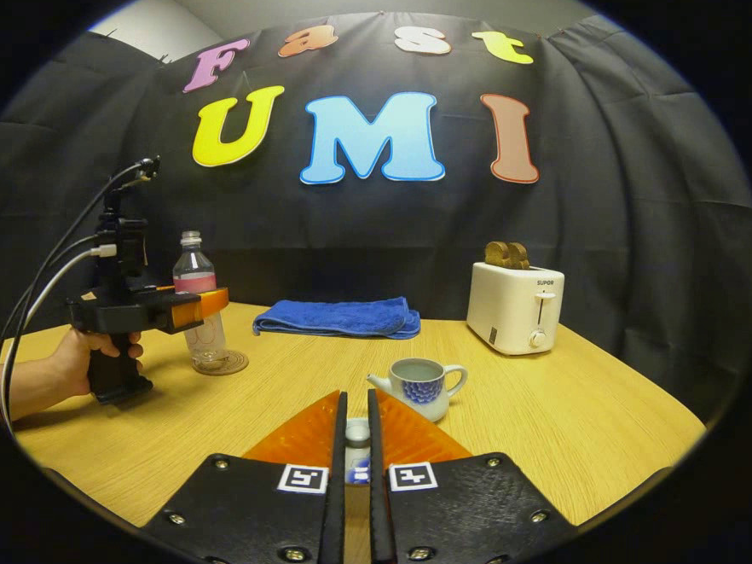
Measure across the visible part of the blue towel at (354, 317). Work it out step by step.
Real size ≈ 34.5 cm
Edge pixels: (256, 317), (419, 317)
Size in the image = 419 - 256 = 163 px
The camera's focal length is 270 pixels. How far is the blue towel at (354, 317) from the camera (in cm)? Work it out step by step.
Depth = focal length * real size / size in the image = 270 * 34.5 / 163 = 57.1 cm
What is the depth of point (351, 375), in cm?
36.8
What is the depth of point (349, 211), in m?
0.626
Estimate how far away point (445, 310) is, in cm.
63.9
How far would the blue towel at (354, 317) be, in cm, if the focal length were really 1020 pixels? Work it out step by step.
Depth = focal length * real size / size in the image = 1020 * 34.5 / 163 = 215.9 cm
